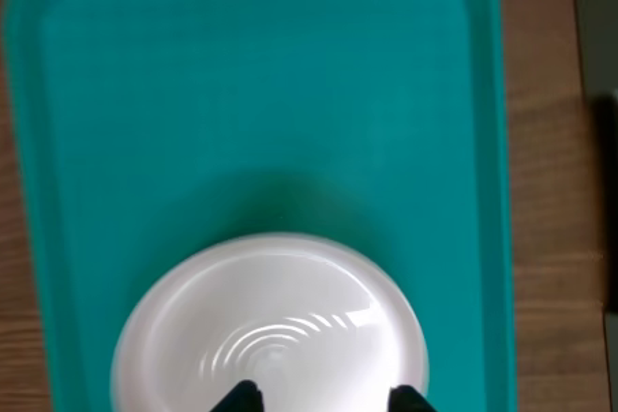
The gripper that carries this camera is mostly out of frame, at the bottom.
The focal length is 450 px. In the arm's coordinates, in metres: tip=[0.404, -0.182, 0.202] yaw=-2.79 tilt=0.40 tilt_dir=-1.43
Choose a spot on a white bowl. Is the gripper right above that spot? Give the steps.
White bowl: pixel (278, 313)
Going straight down, the gripper lands at: (298, 278)
Error right in the image ≈ -0.013 m
Error up in the image ≈ -0.022 m
Image right, in the arm's axes = (cos(yaw), sin(yaw)) = (cos(-2.79), sin(-2.79)) = (-0.939, -0.344)
Image up, in the arm's axes = (-sin(yaw), cos(yaw)) = (0.344, -0.939)
Move = error right × image right + error up × image up = -0.013 × (-0.939, -0.344) + (-0.022) × (0.344, -0.939) = (0.005, 0.025) m
Target = tip + move = (0.404, -0.182) + (0.005, 0.025) = (0.409, -0.157) m
Length of the move = √(0.005² + 0.025²) = 0.025 m
Lined up (within 0.02 m)? 0.025 ≥ 0.02, so no
